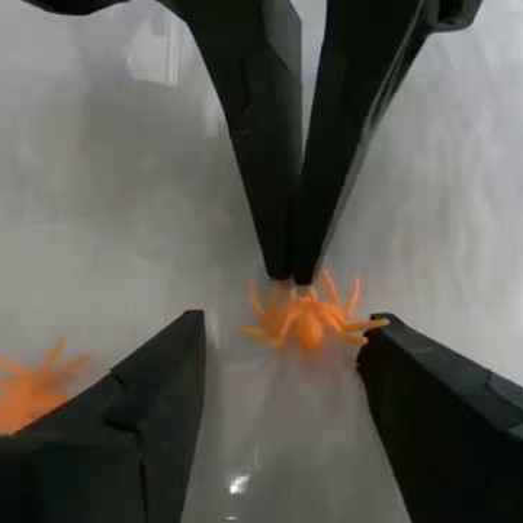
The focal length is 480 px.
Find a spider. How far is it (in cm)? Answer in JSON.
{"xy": [305, 314], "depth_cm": 10.1}
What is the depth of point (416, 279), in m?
0.114
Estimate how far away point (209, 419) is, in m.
0.092
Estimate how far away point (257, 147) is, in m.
0.100
